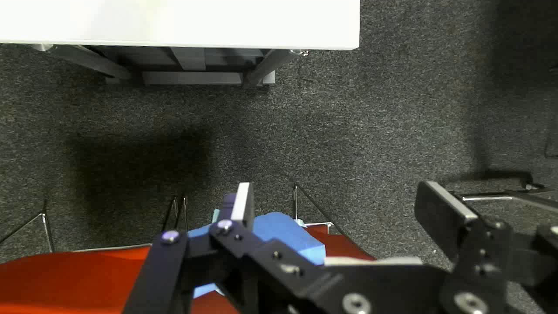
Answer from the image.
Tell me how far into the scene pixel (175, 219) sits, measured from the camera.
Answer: 123.3 cm
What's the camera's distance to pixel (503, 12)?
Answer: 143.4 cm
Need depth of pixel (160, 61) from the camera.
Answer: 108.4 cm
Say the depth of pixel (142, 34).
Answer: 44.3 cm
